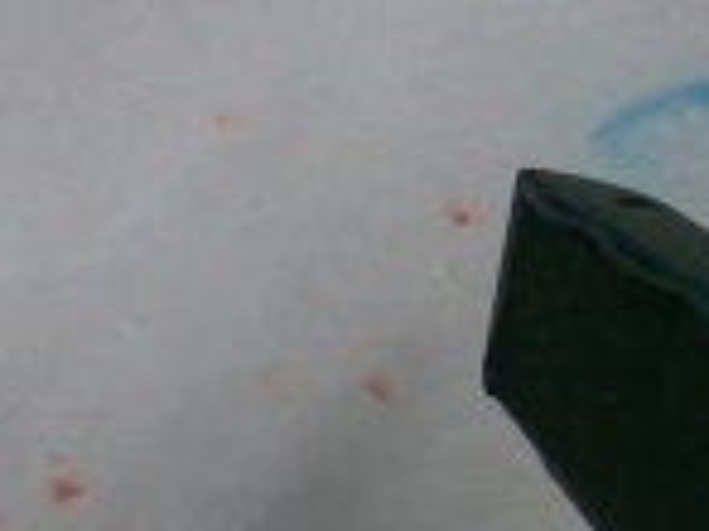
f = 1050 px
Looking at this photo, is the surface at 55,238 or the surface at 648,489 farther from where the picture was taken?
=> the surface at 55,238
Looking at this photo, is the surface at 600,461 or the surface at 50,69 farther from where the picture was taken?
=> the surface at 50,69
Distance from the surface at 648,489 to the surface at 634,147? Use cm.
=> 8 cm
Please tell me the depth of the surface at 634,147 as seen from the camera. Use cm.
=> 16 cm
